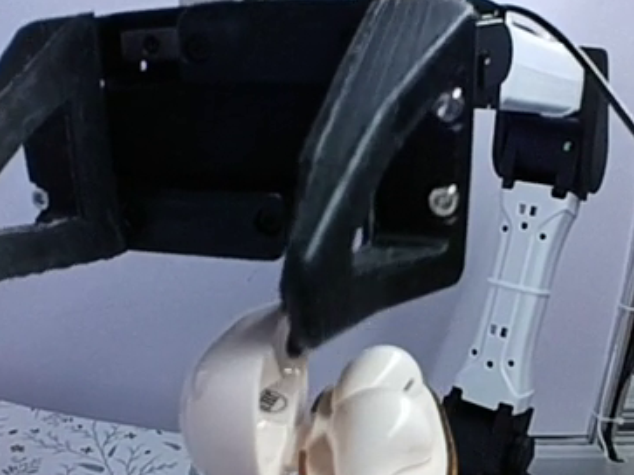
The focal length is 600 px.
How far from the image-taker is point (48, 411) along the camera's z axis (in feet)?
2.201

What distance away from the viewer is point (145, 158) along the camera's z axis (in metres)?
0.157

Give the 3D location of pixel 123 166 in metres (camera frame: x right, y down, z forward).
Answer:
(-0.054, -0.019, 0.159)

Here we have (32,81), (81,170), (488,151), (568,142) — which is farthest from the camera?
(488,151)

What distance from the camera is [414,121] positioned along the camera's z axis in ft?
0.325

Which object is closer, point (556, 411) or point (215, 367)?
point (215, 367)

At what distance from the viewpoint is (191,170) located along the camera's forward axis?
15.5 cm

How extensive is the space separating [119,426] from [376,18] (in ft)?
2.191

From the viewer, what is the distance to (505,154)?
483mm

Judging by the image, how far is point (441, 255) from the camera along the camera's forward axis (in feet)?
0.409

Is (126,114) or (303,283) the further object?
(126,114)

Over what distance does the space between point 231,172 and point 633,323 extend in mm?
709

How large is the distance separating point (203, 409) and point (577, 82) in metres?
0.432

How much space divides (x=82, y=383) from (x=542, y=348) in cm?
60.4

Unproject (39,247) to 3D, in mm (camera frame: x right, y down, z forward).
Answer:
(-64, 2, 127)

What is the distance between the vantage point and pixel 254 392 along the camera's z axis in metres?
0.075

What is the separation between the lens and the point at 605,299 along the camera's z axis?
716 millimetres

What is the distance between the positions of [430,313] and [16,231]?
64.5 centimetres

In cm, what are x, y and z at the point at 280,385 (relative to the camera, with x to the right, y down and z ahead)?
(-0.5, 2.0, 8.0)

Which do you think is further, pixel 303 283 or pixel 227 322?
pixel 227 322

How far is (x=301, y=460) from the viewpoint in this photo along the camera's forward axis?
7.7cm

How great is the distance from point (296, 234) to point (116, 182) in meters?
0.100

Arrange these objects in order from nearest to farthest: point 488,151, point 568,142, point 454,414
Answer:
point 568,142 < point 454,414 < point 488,151
